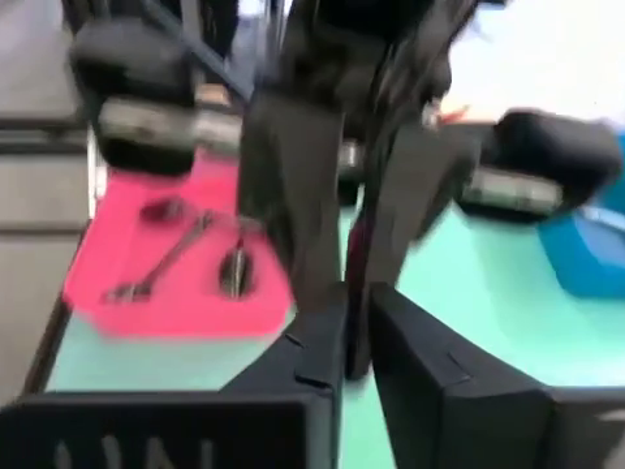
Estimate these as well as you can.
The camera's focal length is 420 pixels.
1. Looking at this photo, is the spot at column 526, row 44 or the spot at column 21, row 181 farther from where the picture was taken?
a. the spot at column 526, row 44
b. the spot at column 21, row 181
a
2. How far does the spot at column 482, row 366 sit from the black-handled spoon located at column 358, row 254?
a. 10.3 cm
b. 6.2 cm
b
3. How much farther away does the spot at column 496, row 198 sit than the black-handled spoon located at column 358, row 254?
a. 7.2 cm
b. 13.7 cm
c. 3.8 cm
c
